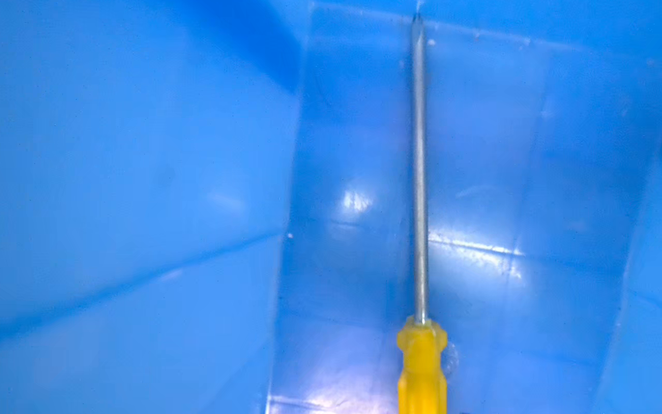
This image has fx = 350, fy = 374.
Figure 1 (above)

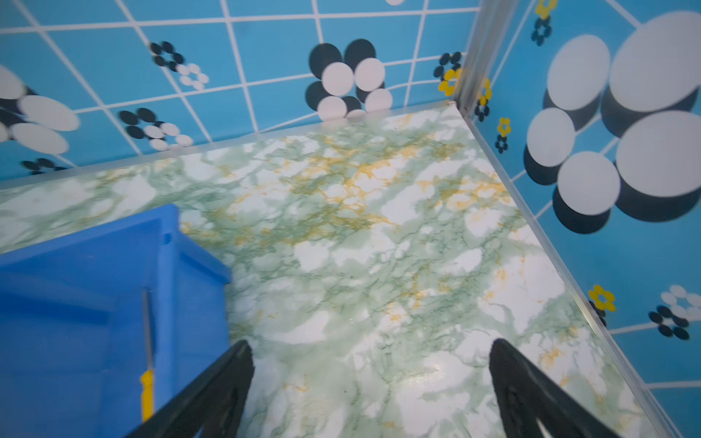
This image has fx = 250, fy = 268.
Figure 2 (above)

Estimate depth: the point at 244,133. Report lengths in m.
0.464
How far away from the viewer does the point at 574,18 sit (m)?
0.295
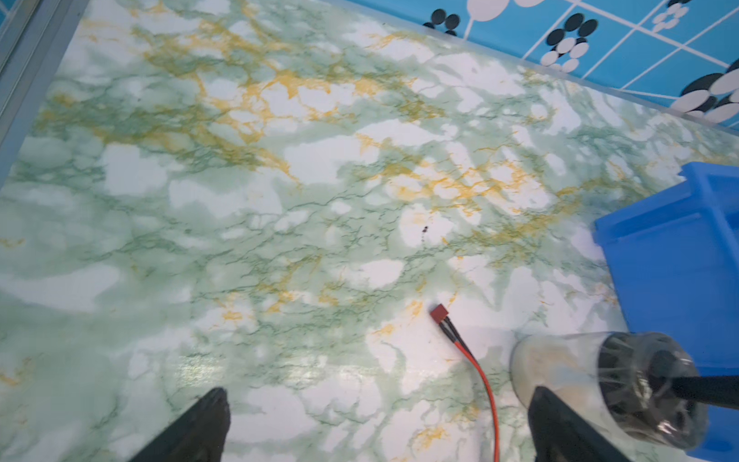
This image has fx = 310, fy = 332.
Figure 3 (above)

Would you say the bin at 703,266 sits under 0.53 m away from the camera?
yes
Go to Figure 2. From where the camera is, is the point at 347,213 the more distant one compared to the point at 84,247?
yes
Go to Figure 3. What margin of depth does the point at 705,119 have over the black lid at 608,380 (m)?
0.402
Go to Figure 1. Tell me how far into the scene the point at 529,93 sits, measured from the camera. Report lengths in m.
0.110
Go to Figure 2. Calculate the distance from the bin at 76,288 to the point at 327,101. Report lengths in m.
0.411
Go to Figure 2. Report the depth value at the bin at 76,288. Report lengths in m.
0.250
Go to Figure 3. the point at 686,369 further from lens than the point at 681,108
no
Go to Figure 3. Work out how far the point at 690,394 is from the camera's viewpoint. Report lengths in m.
0.178
